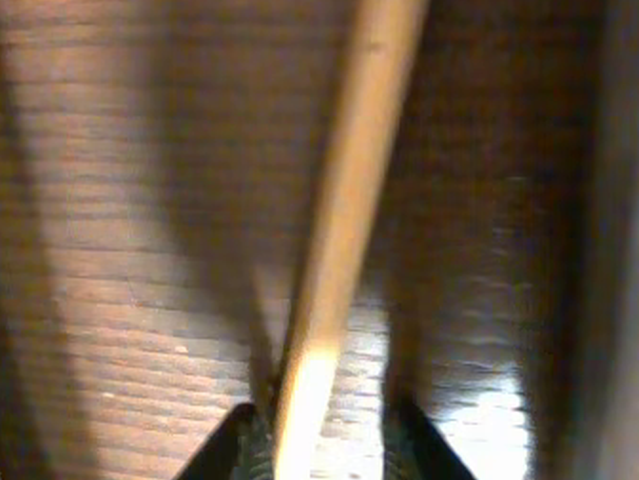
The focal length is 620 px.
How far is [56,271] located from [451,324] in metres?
0.06

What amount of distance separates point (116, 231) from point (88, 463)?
0.05 meters

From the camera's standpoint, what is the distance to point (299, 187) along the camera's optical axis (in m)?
0.08

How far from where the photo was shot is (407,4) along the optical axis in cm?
6.4

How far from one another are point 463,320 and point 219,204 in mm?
36

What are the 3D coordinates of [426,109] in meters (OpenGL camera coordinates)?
(0.012, 0.015, -0.070)

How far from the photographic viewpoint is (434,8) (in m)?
0.07

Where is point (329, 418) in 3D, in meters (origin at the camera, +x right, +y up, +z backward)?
(0.002, -0.027, -0.094)

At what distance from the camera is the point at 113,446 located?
107 millimetres

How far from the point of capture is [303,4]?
0.229 ft

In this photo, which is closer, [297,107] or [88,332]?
[297,107]

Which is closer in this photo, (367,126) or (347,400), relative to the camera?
(367,126)

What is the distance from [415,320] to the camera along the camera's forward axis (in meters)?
0.08

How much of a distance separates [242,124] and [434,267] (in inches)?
1.20

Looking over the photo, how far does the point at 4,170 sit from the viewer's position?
8.8cm

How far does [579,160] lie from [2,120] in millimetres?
75

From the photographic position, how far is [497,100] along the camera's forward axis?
6.8cm

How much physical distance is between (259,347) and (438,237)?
3.2 centimetres

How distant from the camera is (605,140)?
2.64 inches

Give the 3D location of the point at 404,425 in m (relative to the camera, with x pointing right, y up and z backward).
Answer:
(0.011, -0.025, -0.083)
